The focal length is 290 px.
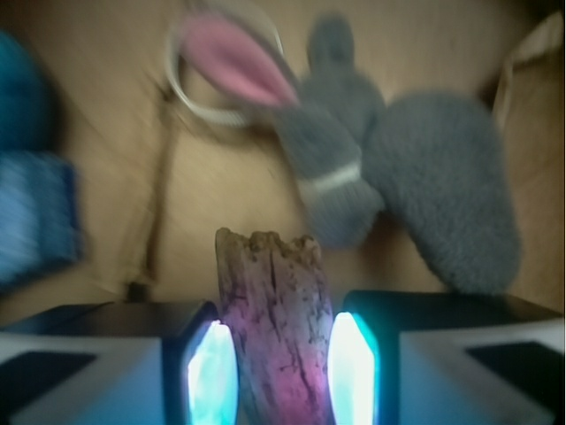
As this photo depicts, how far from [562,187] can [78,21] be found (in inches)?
6.86

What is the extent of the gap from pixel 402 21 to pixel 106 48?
0.093m

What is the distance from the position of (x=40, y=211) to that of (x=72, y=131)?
0.089ft

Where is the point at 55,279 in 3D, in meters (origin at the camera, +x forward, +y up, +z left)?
(0.083, -0.019, 0.064)

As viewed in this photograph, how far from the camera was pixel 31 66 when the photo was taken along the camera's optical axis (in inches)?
2.68

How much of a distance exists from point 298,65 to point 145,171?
0.056 metres

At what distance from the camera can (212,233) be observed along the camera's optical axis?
9.0 centimetres

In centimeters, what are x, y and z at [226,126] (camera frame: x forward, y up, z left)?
(8.8, 2.7, 1.3)

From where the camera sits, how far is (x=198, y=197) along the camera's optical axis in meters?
0.089

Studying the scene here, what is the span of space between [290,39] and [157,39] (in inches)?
1.56

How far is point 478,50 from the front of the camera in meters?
0.093

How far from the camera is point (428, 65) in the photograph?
92 mm

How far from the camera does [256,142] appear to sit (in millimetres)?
89

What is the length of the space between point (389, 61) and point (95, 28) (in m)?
0.091

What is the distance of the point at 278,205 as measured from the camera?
91 mm

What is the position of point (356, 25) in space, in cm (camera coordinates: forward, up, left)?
(9.0, 6.1, -2.8)

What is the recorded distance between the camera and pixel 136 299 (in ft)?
0.290

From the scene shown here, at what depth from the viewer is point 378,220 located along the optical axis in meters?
0.093
